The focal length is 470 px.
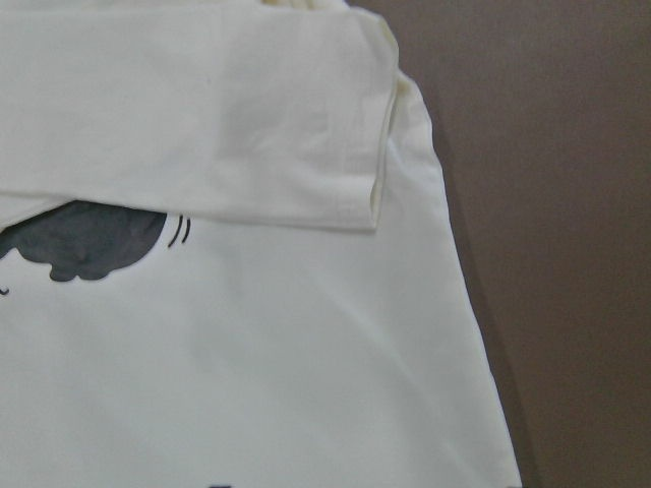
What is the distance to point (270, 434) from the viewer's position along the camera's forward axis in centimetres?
25.4

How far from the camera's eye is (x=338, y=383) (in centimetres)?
24.7

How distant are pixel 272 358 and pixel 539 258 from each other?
0.484ft

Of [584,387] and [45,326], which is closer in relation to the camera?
[584,387]

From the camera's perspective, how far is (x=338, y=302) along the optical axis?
0.831ft

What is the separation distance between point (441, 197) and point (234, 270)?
12.4 cm

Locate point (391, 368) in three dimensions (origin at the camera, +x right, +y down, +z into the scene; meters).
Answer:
(0.033, 0.064, 0.240)

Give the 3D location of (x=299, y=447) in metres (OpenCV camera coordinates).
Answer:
(-0.014, 0.109, 0.249)

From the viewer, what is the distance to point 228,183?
28.1cm

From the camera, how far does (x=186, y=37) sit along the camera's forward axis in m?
0.302

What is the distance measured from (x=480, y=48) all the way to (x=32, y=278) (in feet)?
1.038

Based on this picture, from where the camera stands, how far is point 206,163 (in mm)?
287

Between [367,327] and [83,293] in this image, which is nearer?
[367,327]

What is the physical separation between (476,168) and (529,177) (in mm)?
25

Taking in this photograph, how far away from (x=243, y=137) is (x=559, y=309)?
0.639 feet

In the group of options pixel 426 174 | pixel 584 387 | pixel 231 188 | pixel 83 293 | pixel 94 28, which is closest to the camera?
pixel 584 387

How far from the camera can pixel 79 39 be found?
0.335m

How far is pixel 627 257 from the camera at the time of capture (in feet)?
0.702

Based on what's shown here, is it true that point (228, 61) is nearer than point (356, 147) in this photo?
No

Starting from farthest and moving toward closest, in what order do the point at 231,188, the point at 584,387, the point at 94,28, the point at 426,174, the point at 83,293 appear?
the point at 94,28
the point at 83,293
the point at 231,188
the point at 426,174
the point at 584,387

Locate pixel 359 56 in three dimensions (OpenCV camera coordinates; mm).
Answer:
(19, -105, 266)

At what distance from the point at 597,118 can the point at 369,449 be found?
0.197m

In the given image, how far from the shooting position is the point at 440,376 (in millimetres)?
232
